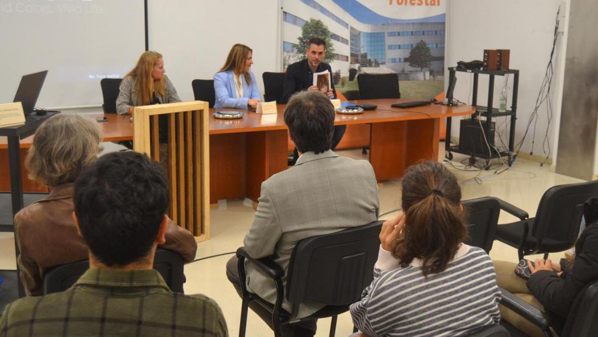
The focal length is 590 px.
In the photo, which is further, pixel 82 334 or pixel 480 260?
pixel 480 260

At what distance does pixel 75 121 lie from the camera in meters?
1.97

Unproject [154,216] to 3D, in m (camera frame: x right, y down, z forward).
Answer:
(-0.27, 0.09, 1.10)

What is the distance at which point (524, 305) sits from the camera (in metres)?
1.83

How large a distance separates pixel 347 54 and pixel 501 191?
258cm

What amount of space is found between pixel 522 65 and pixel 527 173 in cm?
128

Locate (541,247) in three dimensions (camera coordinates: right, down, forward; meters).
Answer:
(1.17, 0.38, 2.83)

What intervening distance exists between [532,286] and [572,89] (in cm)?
418

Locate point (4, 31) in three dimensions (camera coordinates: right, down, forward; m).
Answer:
(-2.55, -1.18, 5.09)

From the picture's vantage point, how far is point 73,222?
69.2 inches

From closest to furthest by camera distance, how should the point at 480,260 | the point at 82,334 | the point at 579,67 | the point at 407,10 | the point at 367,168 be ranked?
the point at 82,334 < the point at 480,260 < the point at 367,168 < the point at 579,67 < the point at 407,10

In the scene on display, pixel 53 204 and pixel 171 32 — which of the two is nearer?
pixel 53 204

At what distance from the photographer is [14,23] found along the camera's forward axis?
5.11 meters

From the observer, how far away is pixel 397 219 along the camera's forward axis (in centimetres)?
167

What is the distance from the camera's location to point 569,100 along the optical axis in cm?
557

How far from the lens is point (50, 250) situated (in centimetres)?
174

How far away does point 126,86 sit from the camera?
4.54m

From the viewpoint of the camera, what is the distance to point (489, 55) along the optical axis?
230 inches

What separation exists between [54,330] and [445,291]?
0.91 metres

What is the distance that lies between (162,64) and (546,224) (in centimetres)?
312

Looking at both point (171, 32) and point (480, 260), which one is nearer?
point (480, 260)

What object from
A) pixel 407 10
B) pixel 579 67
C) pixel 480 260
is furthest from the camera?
pixel 407 10

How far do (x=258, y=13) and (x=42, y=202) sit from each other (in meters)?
4.78
